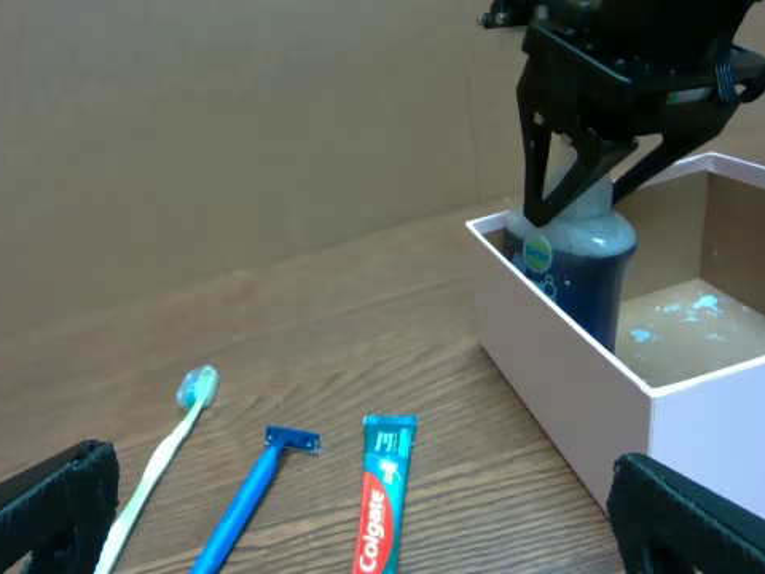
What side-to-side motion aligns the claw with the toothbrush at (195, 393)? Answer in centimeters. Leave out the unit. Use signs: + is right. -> -13.3
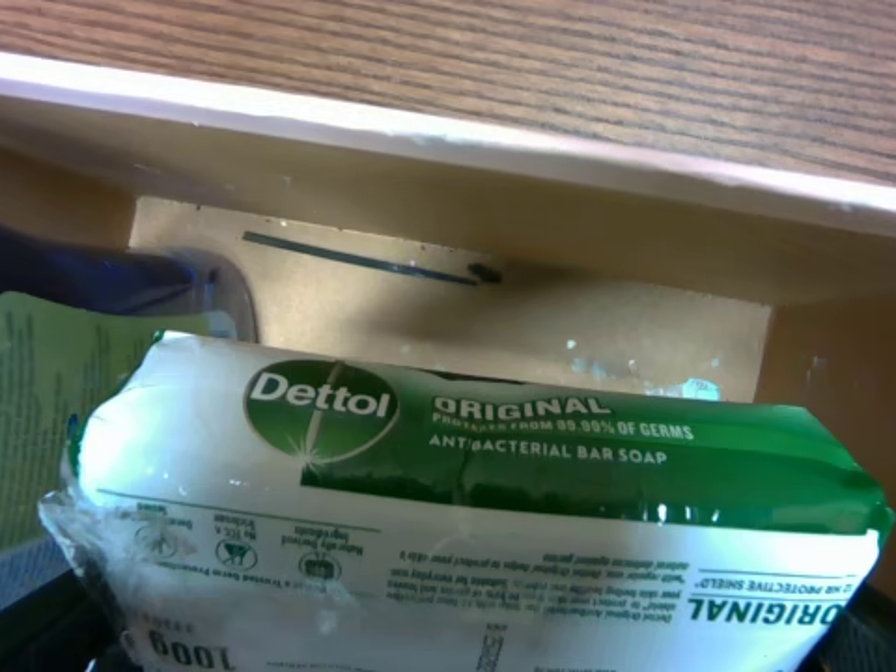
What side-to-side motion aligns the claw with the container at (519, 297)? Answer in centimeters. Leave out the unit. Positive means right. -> 1.8
